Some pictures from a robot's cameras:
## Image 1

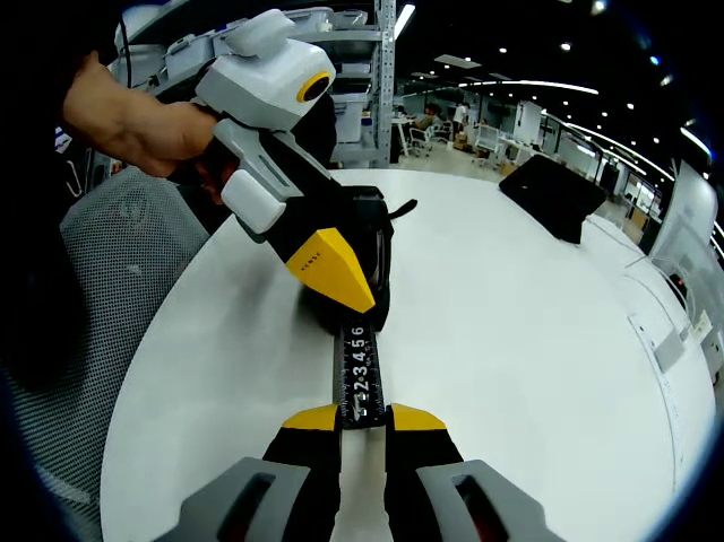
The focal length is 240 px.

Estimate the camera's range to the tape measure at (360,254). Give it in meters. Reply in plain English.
The camera is separated from the tape measure at (360,254) by 0.147 metres.

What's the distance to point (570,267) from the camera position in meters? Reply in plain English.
Point (570,267) is at a depth of 0.254 metres.

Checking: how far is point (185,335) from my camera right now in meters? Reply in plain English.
Seen from the camera, point (185,335) lies at a depth of 0.161 metres.

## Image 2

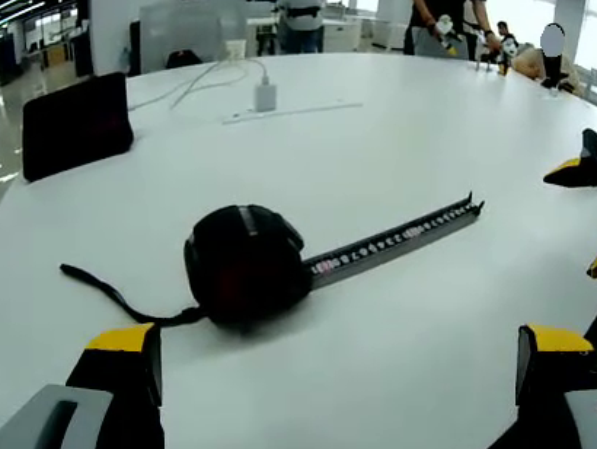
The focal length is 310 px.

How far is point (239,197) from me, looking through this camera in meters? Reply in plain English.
The range from the camera to point (239,197) is 0.372 metres.

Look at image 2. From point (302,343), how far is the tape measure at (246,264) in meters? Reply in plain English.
In the real scene, point (302,343) and the tape measure at (246,264) are separated by 0.083 metres, point to point.

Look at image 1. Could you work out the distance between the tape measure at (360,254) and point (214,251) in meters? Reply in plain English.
Measured in 3D, the distance from the tape measure at (360,254) to point (214,251) is 0.215 metres.

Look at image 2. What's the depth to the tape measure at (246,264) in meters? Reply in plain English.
The tape measure at (246,264) appears at a camera distance of 0.200 metres.

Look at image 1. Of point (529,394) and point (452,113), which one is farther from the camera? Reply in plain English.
Of point (452,113) and point (529,394), the one sitting further away is point (452,113).

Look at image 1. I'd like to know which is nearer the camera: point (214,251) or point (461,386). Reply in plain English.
Between point (214,251) and point (461,386), the one more in the foreground is point (461,386).

